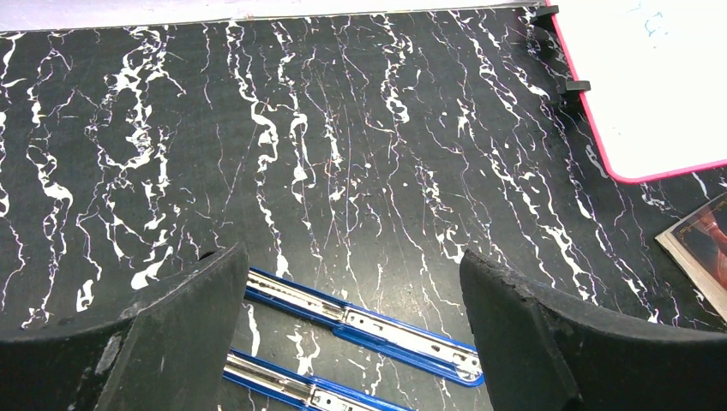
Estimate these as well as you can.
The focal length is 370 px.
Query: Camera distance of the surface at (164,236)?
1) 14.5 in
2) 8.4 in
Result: 1
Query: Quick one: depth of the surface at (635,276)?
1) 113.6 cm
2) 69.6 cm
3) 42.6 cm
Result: 3
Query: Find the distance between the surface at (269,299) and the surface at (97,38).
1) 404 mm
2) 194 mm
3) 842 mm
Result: 1
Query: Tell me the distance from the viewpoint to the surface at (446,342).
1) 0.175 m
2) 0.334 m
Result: 2
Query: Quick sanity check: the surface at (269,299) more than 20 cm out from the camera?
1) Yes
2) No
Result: 1
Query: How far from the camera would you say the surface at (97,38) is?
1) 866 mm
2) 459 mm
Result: 2
